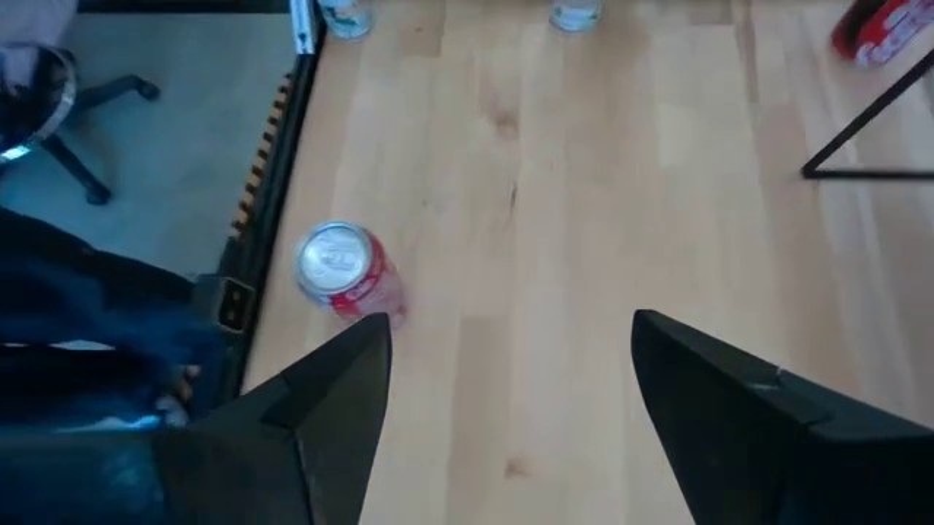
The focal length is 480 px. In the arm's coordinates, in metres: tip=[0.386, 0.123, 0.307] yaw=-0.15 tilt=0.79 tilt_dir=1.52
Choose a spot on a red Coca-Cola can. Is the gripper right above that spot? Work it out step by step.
Red Coca-Cola can: pixel (348, 276)
Going straight down, the gripper lands at: (516, 442)
Error right in the image ≈ -0.111 m
Error up in the image ≈ 0.097 m
Image right, in the arm's axes = (cos(yaw), sin(yaw)) = (cos(-0.15), sin(-0.15)) = (0.989, -0.149)
Image up, in the arm's axes = (-sin(yaw), cos(yaw)) = (0.149, 0.989)
Move = error right × image right + error up × image up = -0.111 × (0.989, -0.149) + 0.097 × (0.149, 0.989) = (-0.095, 0.112) m
Target = tip + move = (0.386, 0.123) + (-0.095, 0.112) = (0.291, 0.235) m
Distance to move = √((-0.095)² + 0.112²) = 0.147 m
Lined up (within 0.02 m)? 0.147 ≥ 0.02, so no
